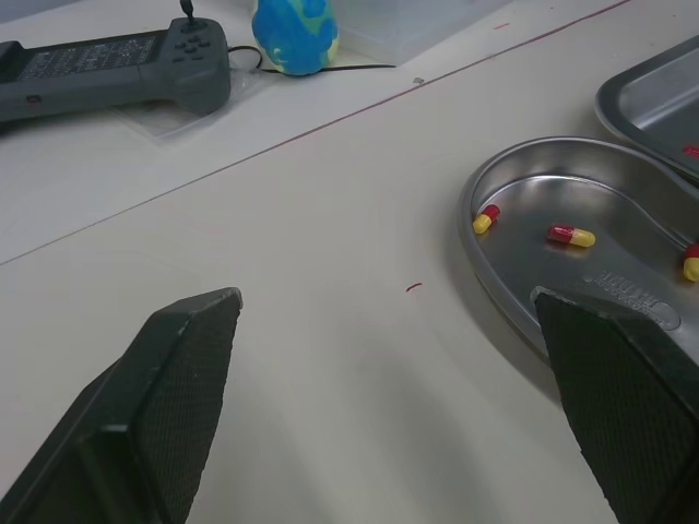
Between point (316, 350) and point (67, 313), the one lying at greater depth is point (67, 313).
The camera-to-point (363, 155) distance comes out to 26 cm.
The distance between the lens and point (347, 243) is 21 cm.
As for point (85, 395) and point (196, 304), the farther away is point (196, 304).
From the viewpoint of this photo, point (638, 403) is 7 cm away.
